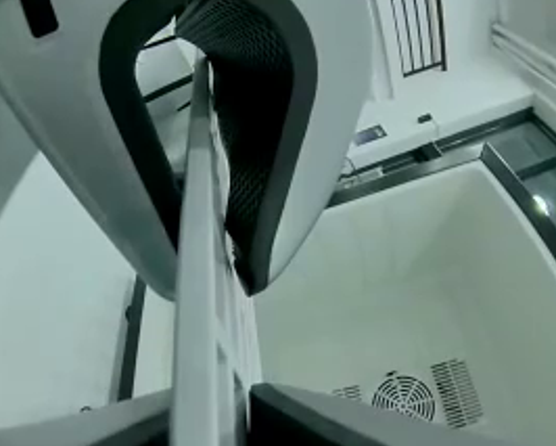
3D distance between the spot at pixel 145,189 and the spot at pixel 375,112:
506.0 cm
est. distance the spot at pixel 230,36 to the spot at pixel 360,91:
4.7 cm
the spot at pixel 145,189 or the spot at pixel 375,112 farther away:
The spot at pixel 375,112
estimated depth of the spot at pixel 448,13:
394.7 cm
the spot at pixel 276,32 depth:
8.3 cm
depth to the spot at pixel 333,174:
10.5 cm
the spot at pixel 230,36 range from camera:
9.7 cm
